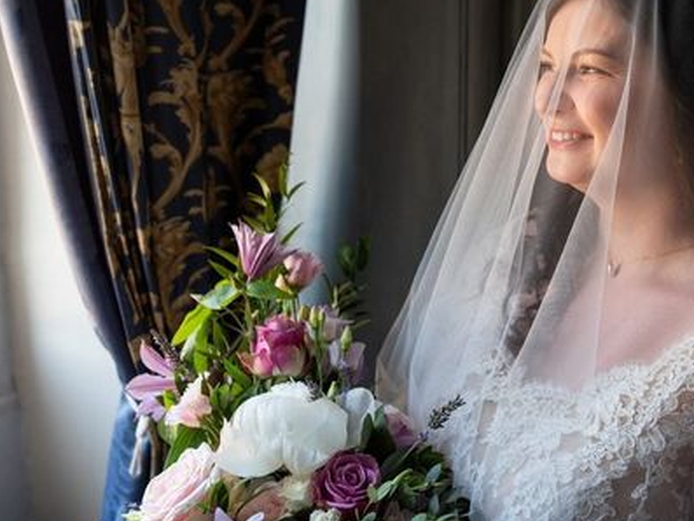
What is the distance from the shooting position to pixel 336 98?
63.8 inches

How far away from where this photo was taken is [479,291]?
46.3 inches

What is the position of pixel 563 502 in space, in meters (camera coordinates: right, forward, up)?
(0.23, 0.99, -0.26)

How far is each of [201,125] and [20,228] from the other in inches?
16.3

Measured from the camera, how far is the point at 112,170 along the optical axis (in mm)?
1195

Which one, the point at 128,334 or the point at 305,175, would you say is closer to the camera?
the point at 128,334

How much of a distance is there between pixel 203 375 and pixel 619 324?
19.5 inches

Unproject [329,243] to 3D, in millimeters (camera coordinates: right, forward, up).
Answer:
(-32, 1707, 32)

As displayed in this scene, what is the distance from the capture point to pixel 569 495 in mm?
987

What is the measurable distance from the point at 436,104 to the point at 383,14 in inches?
8.3

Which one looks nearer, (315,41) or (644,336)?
(644,336)

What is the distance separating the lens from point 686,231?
109 centimetres

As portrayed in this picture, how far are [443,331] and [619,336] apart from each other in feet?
0.74

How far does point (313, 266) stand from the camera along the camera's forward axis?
102cm

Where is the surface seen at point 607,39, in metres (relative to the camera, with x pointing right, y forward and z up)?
(0.30, 1.02, 0.25)

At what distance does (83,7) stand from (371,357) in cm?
92

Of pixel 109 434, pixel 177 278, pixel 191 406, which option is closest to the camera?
pixel 191 406

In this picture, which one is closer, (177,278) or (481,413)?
(481,413)

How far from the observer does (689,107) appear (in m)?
1.03

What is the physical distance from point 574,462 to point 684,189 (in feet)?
1.16

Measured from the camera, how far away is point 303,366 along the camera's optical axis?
955 mm

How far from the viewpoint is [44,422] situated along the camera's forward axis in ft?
5.22

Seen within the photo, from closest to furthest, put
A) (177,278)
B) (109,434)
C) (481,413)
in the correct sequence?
(481,413)
(177,278)
(109,434)
